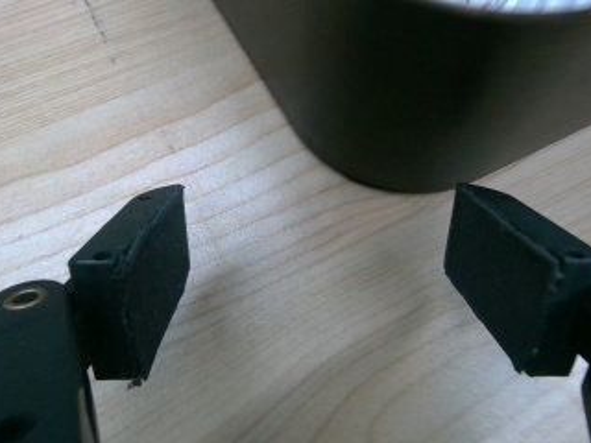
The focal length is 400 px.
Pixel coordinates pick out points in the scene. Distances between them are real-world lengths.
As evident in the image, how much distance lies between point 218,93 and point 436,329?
10.2cm

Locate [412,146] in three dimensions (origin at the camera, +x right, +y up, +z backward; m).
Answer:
(0.029, 0.019, -0.100)

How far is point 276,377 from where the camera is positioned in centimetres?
10.1

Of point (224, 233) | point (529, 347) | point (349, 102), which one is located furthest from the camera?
point (224, 233)

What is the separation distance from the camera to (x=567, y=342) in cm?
6.9

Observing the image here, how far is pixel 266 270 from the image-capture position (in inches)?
4.44

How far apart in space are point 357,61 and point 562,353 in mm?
67

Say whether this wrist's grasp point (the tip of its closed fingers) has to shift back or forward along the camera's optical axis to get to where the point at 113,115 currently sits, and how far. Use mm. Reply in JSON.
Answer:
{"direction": "forward", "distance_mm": 22}

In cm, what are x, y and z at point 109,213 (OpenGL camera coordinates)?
(-5.6, 0.2, -11.9)

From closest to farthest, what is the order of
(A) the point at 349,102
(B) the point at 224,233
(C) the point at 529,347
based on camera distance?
(C) the point at 529,347 → (A) the point at 349,102 → (B) the point at 224,233

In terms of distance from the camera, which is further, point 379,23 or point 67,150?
point 67,150

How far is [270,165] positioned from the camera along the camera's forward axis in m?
0.127

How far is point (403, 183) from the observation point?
0.117 meters

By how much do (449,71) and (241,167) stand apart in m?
0.069

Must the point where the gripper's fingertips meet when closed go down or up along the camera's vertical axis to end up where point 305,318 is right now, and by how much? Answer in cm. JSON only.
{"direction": "down", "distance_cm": 2.4}

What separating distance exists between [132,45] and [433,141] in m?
0.115

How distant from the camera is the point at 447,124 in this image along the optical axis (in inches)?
3.56

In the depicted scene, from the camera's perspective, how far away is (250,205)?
121 mm

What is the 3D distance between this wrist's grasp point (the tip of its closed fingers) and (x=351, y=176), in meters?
0.021

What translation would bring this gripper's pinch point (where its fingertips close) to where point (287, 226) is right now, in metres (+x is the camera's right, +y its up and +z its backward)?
(-0.011, 0.001, -0.007)

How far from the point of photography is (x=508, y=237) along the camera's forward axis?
7.6cm

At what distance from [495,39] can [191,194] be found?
8.8cm

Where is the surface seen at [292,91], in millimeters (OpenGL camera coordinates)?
(-1, 38, -117)

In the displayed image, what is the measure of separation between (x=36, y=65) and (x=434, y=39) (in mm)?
140

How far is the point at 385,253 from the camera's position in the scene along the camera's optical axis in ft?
0.379

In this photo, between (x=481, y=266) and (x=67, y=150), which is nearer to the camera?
(x=481, y=266)

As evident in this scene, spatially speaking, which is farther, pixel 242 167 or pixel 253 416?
pixel 242 167
